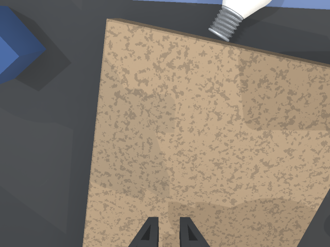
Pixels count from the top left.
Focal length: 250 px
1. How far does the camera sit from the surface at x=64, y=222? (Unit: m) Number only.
0.185
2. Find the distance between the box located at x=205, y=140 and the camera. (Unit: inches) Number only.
4.8
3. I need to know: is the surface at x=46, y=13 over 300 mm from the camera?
No
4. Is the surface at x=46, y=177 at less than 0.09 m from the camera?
No
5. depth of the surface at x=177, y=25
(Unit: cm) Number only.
13.1
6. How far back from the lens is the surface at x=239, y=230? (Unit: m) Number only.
0.144
